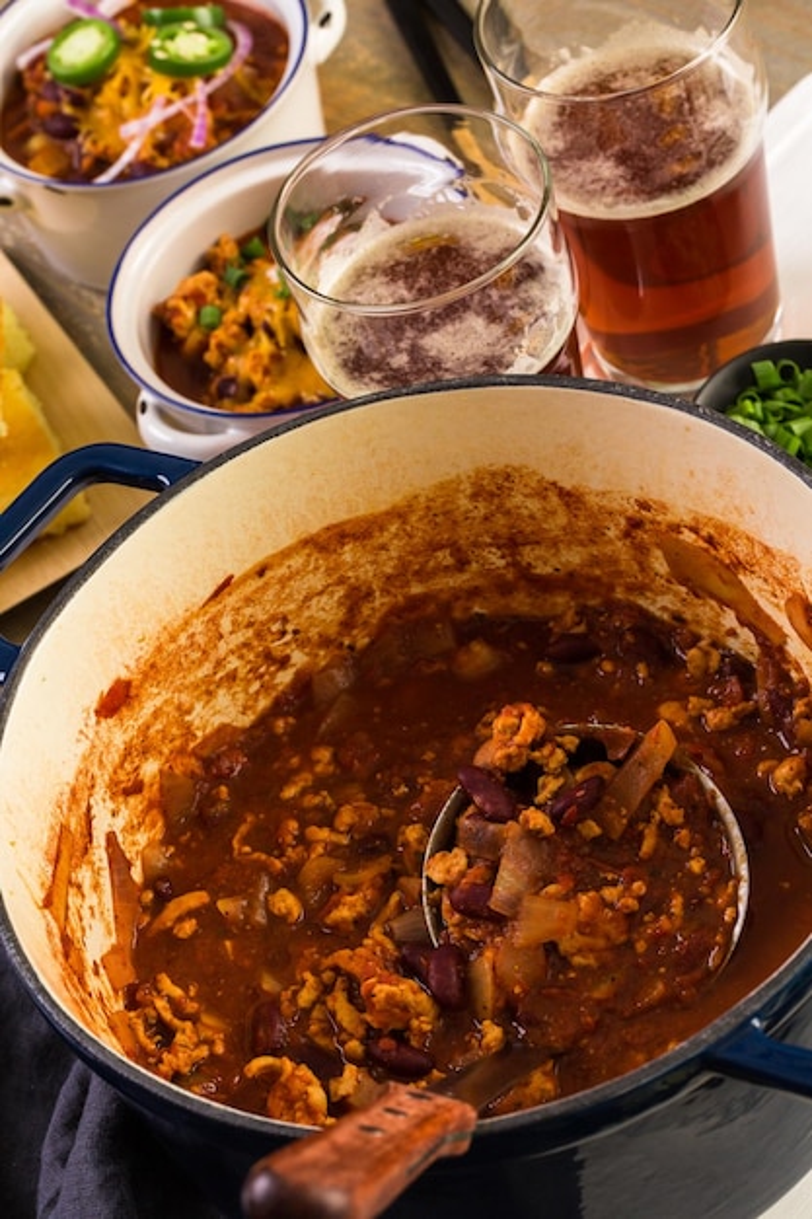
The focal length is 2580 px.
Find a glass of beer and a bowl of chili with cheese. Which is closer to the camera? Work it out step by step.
Glass of beer: at (429, 254), depth ≈ 79.4 cm
Bowl of chili with cheese: at (213, 314), depth ≈ 90.9 cm
Compare the depths: 79.4 < 90.9
Answer: glass of beer
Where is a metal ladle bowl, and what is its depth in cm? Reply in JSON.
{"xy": [678, 762], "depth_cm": 72.2}
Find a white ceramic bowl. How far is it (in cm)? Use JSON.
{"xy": [166, 269], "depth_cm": 92.5}
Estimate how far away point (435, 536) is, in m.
0.767
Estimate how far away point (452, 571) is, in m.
0.779
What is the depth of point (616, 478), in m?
0.729
